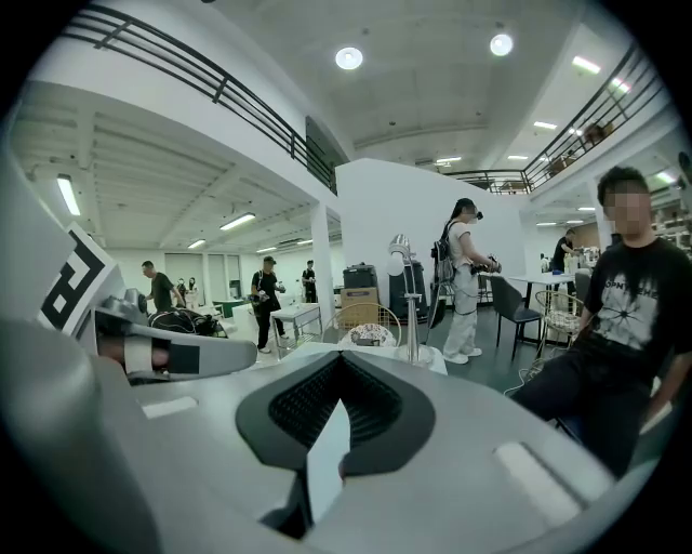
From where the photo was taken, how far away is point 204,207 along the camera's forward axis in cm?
247.6

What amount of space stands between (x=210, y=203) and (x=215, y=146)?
1.85 m

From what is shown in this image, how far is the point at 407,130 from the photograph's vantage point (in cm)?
446.8

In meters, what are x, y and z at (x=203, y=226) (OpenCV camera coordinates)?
(-3.576, -1.194, 3.355)

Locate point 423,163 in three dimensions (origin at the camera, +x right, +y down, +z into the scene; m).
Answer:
(3.313, -4.539, 5.645)

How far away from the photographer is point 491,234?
2469 mm

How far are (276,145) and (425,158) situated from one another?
641.4cm

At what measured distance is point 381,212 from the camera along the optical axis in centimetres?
326.9

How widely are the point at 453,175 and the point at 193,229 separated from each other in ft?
24.95

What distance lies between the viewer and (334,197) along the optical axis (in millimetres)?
3513

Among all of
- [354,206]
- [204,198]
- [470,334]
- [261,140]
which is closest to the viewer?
[470,334]

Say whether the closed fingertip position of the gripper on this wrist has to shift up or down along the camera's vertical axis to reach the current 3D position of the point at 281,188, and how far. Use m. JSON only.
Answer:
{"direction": "up", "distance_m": 1.345}

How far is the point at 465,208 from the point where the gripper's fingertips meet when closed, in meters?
1.80

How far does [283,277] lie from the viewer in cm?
574.8

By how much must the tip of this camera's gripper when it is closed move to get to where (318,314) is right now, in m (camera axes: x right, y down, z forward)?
(-0.399, 0.614, 2.483)

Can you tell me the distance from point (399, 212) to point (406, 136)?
4.07 m

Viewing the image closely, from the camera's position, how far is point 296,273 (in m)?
5.66

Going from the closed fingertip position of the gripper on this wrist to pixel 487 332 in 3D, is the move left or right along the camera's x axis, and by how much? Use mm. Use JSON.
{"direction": "right", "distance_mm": 1941}

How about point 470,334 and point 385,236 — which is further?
point 385,236

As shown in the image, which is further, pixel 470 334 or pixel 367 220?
pixel 367 220

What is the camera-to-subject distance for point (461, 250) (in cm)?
124.0

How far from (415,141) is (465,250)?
20.122 ft

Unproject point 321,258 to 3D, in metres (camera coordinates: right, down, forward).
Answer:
(-0.394, -0.276, 2.925)

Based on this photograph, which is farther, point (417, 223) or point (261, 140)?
point (417, 223)

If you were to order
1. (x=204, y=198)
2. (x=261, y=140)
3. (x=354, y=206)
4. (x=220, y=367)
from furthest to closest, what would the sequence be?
(x=354, y=206)
(x=204, y=198)
(x=261, y=140)
(x=220, y=367)

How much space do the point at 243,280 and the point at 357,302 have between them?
4.26 metres

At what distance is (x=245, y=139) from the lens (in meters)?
1.39
